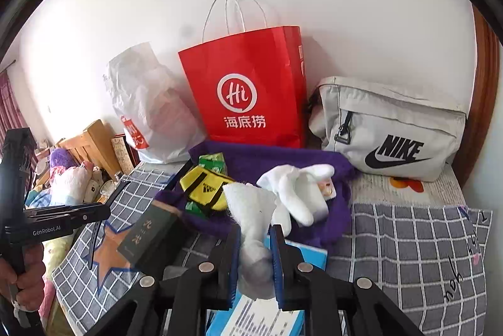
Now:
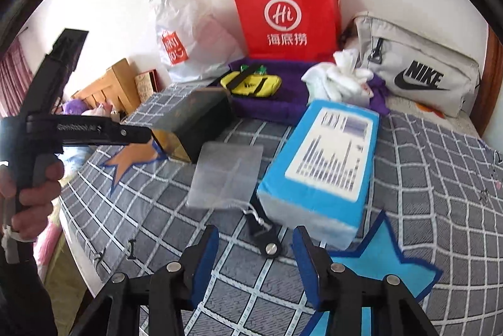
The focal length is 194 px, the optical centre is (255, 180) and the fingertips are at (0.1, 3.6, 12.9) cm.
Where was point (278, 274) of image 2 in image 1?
out of view
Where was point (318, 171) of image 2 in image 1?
[246, 335]
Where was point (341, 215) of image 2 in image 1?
out of view
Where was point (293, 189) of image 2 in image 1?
out of view
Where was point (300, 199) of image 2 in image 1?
out of view
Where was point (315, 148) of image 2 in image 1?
[247, 312]
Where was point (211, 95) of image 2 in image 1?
[164, 216]
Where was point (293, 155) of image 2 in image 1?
[229, 317]
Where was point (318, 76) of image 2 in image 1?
[271, 189]
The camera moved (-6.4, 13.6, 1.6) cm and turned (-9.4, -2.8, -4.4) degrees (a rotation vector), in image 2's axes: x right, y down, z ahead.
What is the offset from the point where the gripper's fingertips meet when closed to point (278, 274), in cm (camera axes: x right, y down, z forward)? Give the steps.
In image 1: out of view, so can't triangulate
Depth ≈ 16.2 cm
Right of the camera ≈ 2.1 cm
Down from the camera ≈ 8.6 cm
Offset = (right, down, depth) - fingertips = (2.1, 8.6, 16.2) - (0.1, 3.6, 12.9) = (2.0, 5.0, 3.3) cm
Would closing now pinch that exact spot? no
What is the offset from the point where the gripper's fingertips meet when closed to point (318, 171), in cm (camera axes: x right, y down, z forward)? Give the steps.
In image 1: (246, 335)
Lens distortion: too large to triangulate
Depth ≈ 15.7 cm
Right of the camera = (x - centre x) · depth / focal length = (318 - 255) · 15.7 / 194 = 5.1 cm
Down from the camera = (y - centre y) · depth / focal length = (171 - 180) · 15.7 / 194 = -0.7 cm
Offset = (right, down, depth) - fingertips = (5.1, -0.7, 15.7) - (0.1, 3.6, 12.9) = (5.0, -4.3, 2.8) cm
Would closing now pinch that exact spot? no
